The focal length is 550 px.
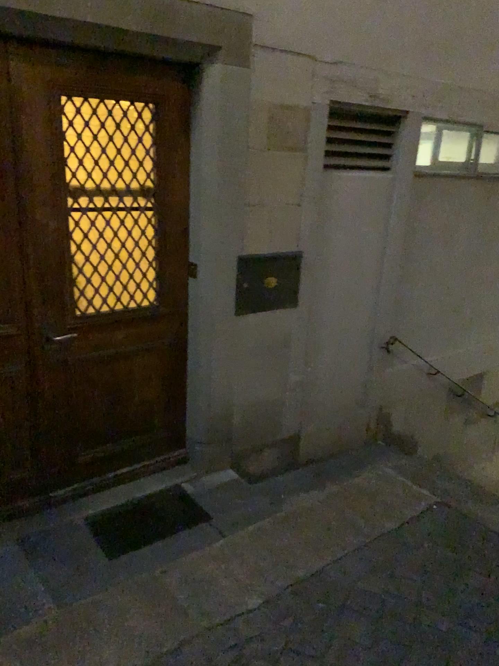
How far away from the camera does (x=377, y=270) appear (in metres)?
3.91

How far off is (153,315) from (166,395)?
51 centimetres

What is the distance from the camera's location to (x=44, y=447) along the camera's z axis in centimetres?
289

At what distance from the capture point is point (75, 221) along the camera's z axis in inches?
106

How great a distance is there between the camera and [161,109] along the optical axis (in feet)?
9.09

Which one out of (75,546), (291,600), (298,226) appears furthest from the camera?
(298,226)

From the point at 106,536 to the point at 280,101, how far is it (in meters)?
2.45

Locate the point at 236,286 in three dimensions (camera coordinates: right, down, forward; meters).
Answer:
(-0.07, -0.23, 3.16)

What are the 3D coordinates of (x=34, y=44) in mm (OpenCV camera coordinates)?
(-908, -1189, 2340)

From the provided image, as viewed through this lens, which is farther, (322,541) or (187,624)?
(322,541)

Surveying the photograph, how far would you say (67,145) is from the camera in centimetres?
255

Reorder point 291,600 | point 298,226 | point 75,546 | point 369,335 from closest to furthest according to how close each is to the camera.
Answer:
point 291,600 < point 75,546 < point 298,226 < point 369,335

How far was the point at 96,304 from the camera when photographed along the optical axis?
286 cm

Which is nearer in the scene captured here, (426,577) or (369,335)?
(426,577)

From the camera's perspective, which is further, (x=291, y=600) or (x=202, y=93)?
(x=202, y=93)

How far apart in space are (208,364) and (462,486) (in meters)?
1.47

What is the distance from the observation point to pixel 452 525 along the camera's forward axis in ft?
7.39

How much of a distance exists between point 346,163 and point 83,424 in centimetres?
222

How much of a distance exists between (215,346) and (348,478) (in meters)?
1.05

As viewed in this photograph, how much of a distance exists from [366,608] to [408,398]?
2.94 metres

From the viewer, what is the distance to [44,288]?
2.65 metres

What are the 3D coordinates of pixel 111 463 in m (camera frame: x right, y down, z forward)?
(-0.78, 0.78, 3.16)

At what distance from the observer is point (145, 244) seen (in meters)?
2.93
